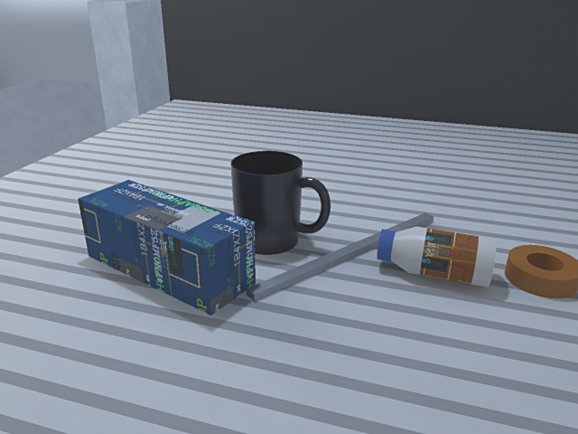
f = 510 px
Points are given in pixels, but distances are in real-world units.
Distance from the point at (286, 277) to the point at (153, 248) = 12.1 cm
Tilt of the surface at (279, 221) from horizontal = 88°
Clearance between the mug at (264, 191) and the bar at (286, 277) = 2.6 cm
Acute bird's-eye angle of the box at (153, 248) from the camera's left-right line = 35°
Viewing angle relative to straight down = 64°
